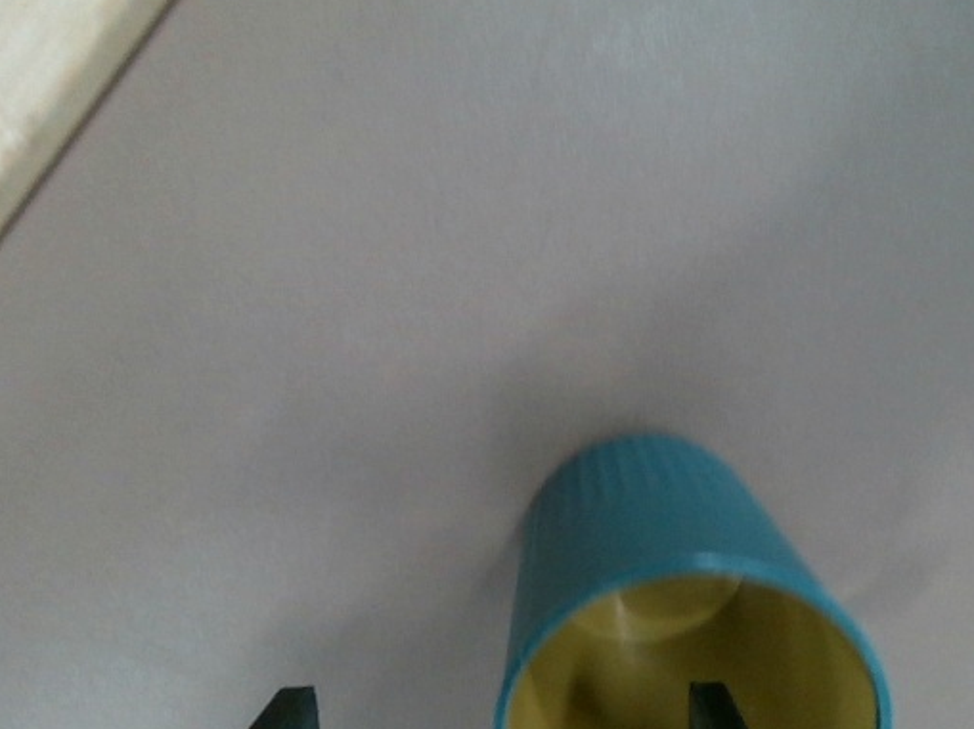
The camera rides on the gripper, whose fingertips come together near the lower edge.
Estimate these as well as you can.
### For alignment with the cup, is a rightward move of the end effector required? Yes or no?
Yes

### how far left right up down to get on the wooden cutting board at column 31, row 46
Left 12 centimetres and up 15 centimetres

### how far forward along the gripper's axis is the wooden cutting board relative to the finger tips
3 centimetres

